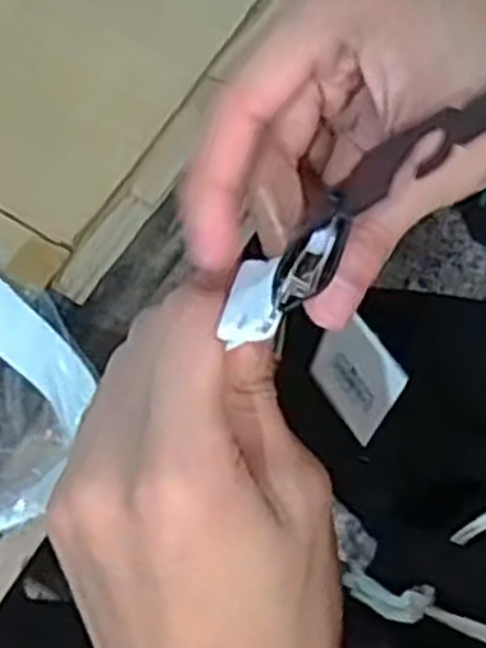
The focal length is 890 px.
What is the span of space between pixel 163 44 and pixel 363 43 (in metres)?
0.273

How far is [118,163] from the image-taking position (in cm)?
46.2

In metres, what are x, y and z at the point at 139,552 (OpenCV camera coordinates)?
(-0.023, 0.052, 0.224)

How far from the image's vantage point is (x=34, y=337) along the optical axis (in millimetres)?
425

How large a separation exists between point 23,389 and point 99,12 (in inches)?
8.21

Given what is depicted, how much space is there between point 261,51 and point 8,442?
252 mm

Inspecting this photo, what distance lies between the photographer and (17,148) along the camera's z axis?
1.548ft

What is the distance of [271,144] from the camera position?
0.244 m

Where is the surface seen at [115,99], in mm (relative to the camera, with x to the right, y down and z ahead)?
(-67, -119, 472)

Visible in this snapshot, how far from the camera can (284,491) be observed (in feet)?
0.779

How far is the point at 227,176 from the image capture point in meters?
0.227

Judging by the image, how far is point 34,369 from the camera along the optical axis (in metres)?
0.421

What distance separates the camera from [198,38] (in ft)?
1.556

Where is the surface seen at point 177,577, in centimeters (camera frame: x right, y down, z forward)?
(-1.4, 5.8, 22.2)

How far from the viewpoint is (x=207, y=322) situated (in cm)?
23.0
